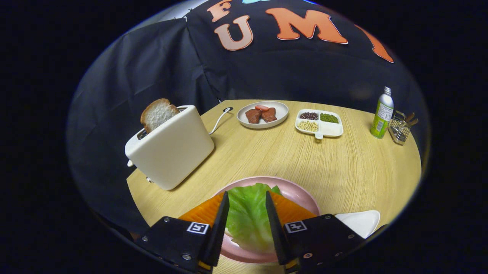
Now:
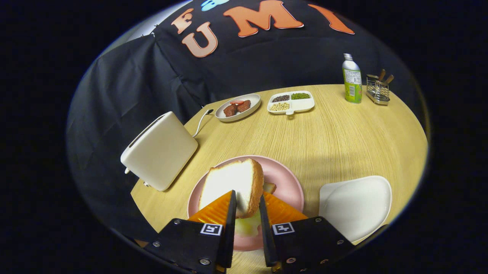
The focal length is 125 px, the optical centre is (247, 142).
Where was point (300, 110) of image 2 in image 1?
[328, 135]
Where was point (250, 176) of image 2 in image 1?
hidden
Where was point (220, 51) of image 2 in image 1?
[253, 48]
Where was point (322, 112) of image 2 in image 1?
[348, 141]
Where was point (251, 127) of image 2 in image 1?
[276, 141]
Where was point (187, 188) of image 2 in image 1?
[197, 193]
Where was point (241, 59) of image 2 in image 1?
[274, 62]
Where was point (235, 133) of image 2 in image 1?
[258, 143]
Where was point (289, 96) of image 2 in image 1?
[318, 116]
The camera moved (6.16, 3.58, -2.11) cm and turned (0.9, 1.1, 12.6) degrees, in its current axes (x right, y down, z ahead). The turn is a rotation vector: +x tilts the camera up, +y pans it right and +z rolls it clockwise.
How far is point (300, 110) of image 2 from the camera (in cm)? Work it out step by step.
Same point in image 1: (328, 135)
Lens distortion: too large to triangulate
Depth by eye: about 32.0 cm
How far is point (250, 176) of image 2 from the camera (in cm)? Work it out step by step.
Same point in image 1: hidden, so can't triangulate
Depth by eye: about 14.8 cm
